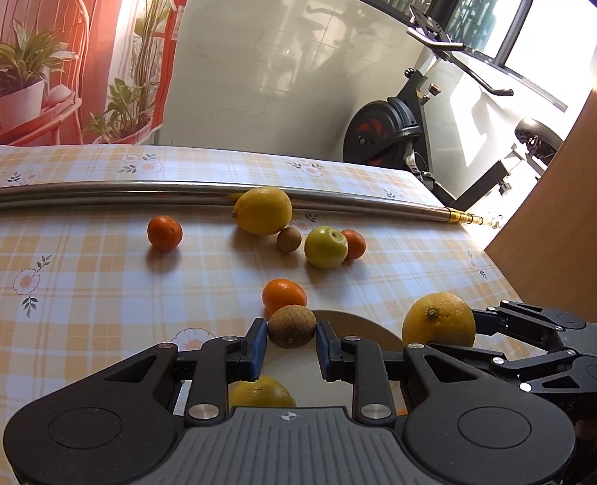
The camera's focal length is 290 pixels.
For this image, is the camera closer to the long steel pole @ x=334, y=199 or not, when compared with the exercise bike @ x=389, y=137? Yes
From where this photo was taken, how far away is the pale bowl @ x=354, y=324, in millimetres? Approx. 251 millimetres
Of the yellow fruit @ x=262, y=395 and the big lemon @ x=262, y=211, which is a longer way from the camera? The big lemon
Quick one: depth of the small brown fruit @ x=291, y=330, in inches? Approx. 5.2 inches
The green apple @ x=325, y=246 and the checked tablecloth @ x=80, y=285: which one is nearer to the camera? The checked tablecloth
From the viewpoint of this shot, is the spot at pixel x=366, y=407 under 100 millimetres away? Yes
